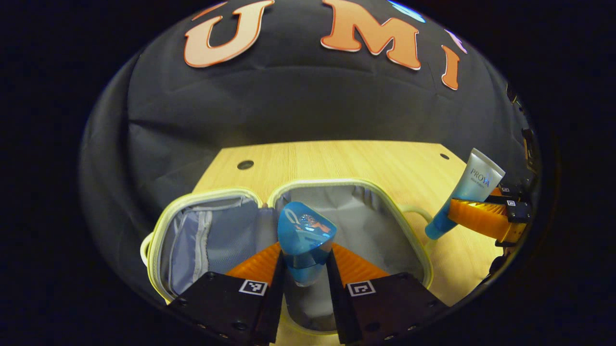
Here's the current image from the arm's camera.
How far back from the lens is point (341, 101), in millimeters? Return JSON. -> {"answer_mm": 438}
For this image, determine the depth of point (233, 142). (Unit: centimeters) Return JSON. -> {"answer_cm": 52.1}
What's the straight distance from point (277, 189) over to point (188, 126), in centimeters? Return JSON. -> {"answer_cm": 46.7}
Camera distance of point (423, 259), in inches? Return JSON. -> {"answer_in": 5.5}
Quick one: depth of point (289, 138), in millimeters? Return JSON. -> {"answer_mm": 545}
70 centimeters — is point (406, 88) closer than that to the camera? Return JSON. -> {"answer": true}
